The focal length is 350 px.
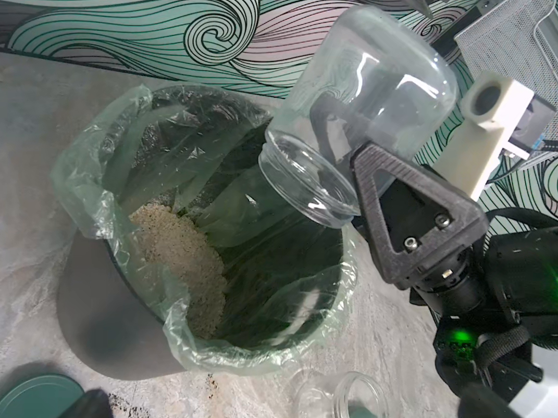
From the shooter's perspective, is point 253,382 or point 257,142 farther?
point 253,382

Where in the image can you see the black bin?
[110,336]

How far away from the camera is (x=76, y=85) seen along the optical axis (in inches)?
19.23

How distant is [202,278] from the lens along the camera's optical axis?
422 mm

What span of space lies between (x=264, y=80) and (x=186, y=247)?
1.332ft

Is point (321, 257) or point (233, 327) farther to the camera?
point (233, 327)

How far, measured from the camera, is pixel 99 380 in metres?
0.377

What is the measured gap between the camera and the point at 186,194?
0.389 metres

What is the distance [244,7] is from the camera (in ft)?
1.772

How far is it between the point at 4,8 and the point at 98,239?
42.8 cm

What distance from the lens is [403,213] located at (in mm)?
202

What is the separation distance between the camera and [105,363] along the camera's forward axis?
1.129 ft

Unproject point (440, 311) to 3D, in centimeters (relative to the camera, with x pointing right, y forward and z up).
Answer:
(13.4, 29.0, -8.0)

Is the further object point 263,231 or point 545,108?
point 263,231

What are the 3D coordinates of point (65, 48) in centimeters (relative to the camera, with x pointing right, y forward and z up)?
(-30.5, 50.1, 21.5)

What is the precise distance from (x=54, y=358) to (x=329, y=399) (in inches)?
14.33

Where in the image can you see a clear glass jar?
(365, 93)

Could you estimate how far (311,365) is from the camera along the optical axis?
0.532 metres

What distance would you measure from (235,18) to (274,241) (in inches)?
14.81
